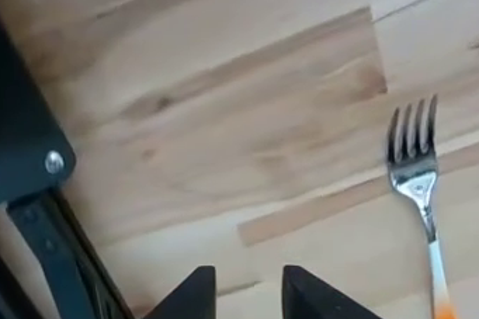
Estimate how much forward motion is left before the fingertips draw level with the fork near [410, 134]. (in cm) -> 14.4 centimeters
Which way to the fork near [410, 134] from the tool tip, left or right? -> right
